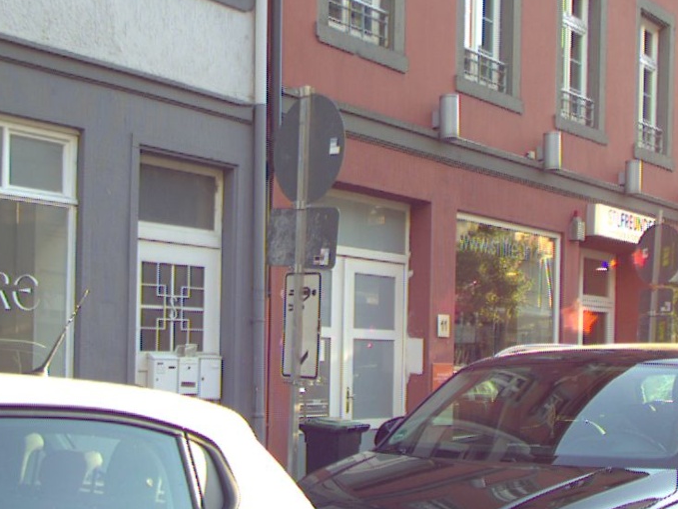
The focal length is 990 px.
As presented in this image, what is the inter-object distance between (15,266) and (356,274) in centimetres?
356

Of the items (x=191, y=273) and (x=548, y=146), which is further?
(x=548, y=146)

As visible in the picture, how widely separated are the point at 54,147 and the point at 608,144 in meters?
8.87

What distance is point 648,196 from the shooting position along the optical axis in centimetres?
1507

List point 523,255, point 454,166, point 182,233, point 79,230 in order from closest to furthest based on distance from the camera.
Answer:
point 79,230, point 182,233, point 454,166, point 523,255

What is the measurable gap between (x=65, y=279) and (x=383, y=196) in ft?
14.0

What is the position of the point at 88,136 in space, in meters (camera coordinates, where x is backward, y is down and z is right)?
(-7.29, -0.85, -1.87)

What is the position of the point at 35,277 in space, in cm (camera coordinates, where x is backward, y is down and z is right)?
(-770, 16, -243)

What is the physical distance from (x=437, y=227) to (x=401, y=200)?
1.56 feet

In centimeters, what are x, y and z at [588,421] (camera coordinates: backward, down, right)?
(-576, 91, 138)

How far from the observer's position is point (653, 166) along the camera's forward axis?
15.3m

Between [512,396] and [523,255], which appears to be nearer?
[512,396]

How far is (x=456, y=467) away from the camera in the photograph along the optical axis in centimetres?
409

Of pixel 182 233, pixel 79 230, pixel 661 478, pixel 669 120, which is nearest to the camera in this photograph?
pixel 661 478

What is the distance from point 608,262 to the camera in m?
15.9

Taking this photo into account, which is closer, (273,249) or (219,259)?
(273,249)

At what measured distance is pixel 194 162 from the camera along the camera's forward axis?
27.4 ft

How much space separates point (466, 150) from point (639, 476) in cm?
762

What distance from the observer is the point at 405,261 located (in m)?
11.0

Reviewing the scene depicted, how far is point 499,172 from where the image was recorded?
471 inches

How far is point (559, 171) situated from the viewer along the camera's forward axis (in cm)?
1294

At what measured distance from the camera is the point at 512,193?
1215cm

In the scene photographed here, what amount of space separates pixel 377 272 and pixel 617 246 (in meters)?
6.17
